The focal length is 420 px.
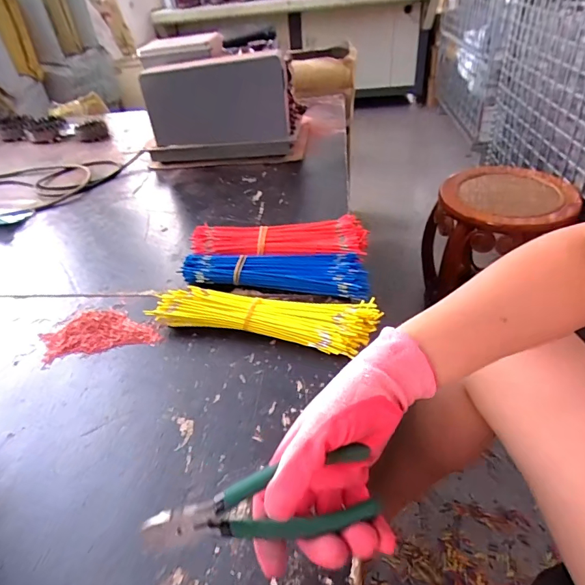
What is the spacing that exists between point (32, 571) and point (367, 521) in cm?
26.5

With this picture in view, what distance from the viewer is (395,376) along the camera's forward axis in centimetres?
29.4

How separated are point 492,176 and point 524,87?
0.362 meters

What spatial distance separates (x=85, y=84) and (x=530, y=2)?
1.982 m

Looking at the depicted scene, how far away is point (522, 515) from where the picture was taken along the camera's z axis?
0.845m

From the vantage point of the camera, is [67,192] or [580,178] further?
[580,178]

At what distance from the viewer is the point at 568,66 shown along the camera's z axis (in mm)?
1027

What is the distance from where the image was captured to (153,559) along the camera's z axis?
1.071 ft

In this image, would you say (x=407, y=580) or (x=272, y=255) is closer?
(x=272, y=255)

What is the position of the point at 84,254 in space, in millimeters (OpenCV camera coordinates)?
(-342, -62, 679)

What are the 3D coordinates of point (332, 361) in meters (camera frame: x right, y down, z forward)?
(0.042, 0.074, 0.456)

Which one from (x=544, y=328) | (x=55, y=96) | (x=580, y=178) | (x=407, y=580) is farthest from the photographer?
(x=55, y=96)

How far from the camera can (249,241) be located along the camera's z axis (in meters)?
0.604

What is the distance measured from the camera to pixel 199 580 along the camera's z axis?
1.027ft

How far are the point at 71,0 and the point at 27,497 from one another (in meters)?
2.668

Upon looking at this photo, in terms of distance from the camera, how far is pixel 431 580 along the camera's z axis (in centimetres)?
77.8

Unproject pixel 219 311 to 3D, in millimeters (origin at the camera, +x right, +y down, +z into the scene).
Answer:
(-87, 22, 497)

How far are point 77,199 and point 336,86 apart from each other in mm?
859

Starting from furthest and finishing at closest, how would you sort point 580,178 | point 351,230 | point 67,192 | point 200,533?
1. point 580,178
2. point 67,192
3. point 351,230
4. point 200,533

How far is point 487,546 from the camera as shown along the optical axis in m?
0.814

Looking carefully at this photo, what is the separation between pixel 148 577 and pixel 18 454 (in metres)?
0.192

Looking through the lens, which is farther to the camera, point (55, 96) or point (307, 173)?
point (55, 96)

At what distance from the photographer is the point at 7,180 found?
0.945 metres
